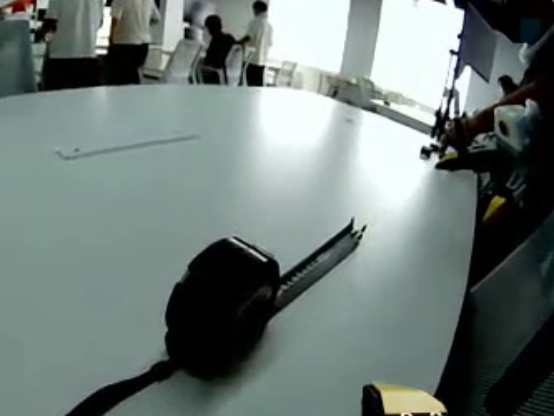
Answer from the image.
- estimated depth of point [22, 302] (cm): 22.4
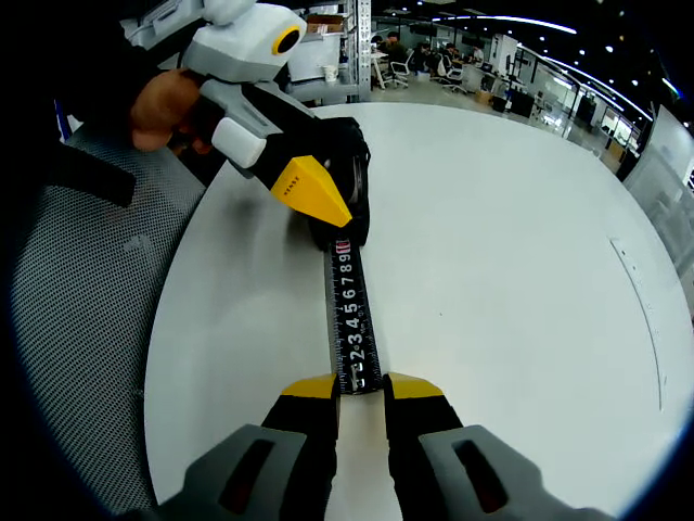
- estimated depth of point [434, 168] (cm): 24.8
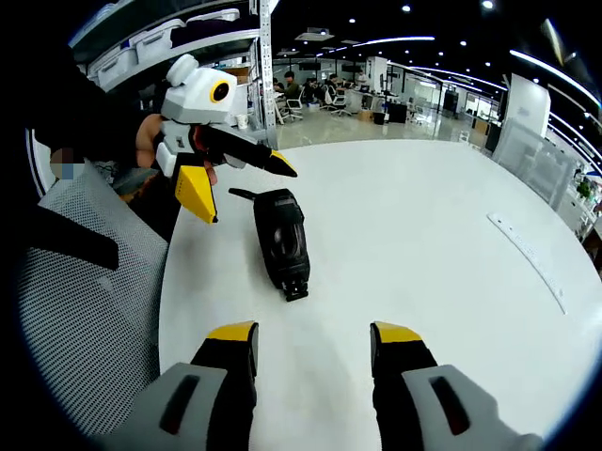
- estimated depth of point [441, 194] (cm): 35.2
